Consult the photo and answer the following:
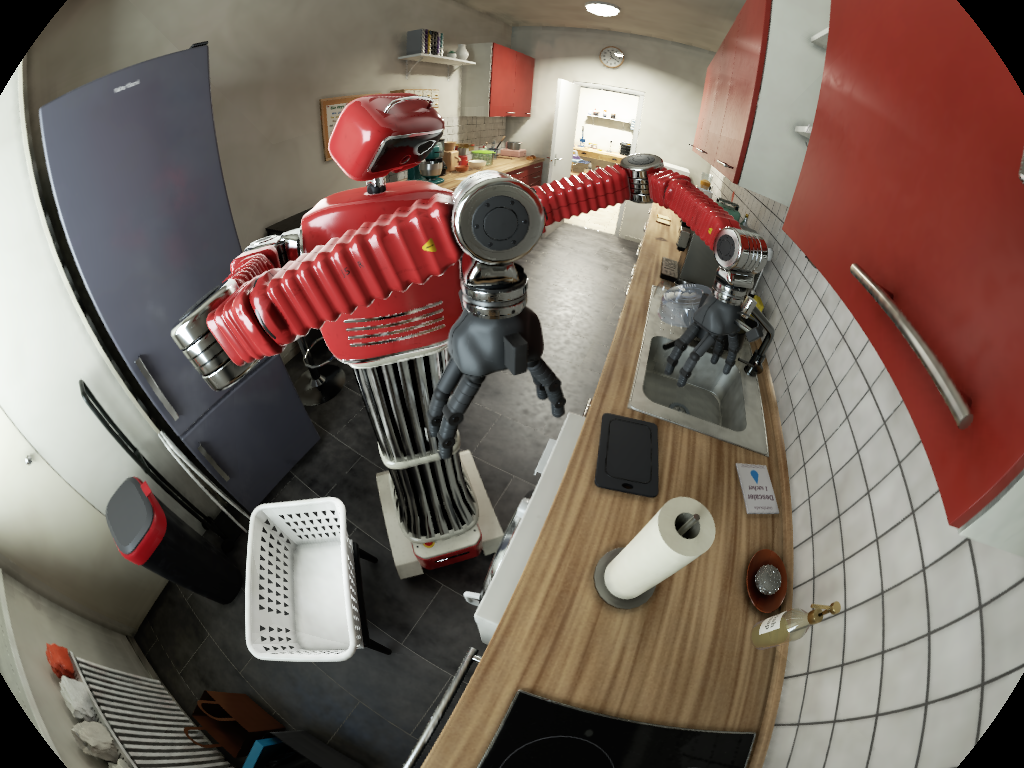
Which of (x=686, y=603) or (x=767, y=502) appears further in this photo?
(x=767, y=502)

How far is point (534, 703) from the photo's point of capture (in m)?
0.415

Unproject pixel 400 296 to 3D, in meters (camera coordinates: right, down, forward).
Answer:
(-0.218, -0.171, 0.656)

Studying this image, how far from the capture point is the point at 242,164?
134.3 centimetres

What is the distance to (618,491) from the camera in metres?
0.732

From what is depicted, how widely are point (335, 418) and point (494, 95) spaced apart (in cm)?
343.5

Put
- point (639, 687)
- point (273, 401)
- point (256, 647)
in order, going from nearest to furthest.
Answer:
1. point (639, 687)
2. point (256, 647)
3. point (273, 401)

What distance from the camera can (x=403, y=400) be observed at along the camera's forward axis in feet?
2.897

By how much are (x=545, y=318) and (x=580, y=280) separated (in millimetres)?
836

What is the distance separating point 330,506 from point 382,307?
795 mm

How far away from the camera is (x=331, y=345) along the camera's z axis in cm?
68.0

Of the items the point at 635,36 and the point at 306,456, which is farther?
the point at 635,36

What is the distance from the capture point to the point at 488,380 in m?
2.268

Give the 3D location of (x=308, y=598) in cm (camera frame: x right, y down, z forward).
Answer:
(-75.2, 79.2, 99.0)

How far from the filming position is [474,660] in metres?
0.601

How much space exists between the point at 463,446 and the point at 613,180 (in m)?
1.543

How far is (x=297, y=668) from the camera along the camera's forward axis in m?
0.955

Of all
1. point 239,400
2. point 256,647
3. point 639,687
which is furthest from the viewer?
point 239,400

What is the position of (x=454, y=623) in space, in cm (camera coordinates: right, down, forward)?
(-23.8, 99.3, 122.5)

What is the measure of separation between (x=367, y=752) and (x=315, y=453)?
1.552 metres

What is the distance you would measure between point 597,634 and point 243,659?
1.608 m

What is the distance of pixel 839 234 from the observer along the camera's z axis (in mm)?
268

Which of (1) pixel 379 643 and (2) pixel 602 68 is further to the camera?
(2) pixel 602 68
